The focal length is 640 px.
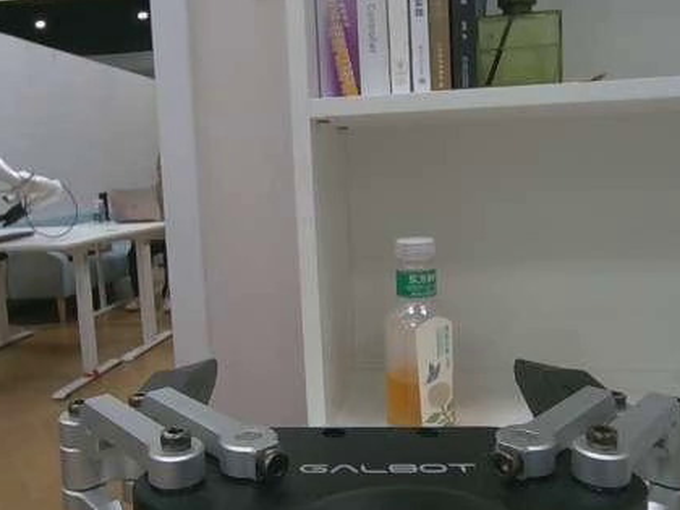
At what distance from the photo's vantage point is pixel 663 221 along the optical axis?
802 millimetres

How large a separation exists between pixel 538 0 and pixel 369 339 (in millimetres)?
490

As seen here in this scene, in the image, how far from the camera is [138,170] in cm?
629.4

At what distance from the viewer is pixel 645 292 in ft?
2.68

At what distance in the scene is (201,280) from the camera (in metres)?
0.89

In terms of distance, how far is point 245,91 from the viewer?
2.830 ft

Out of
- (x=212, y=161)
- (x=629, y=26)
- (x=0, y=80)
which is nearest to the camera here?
(x=629, y=26)

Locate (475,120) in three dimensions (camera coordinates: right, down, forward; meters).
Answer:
(0.161, -0.160, 0.753)

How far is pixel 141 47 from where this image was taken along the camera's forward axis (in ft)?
20.54

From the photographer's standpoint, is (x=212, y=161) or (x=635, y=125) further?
(x=212, y=161)

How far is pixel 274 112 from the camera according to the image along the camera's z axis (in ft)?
2.83

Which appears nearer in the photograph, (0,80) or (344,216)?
(344,216)

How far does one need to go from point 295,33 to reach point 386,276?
0.37 metres

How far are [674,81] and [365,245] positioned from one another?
1.400 ft

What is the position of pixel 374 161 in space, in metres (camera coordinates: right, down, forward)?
(0.046, -0.125, 0.843)

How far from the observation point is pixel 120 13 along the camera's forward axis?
636.0 cm

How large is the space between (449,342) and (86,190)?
17.537 feet

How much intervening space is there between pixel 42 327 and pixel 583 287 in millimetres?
4201

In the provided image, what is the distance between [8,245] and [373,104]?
287.4cm

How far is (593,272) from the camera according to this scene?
0.82m

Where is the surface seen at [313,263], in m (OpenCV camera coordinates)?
(-0.026, 0.007, 0.627)

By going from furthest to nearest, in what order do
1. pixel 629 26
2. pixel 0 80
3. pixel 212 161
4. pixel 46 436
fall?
1. pixel 0 80
2. pixel 46 436
3. pixel 212 161
4. pixel 629 26

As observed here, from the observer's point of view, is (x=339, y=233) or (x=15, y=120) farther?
(x=15, y=120)
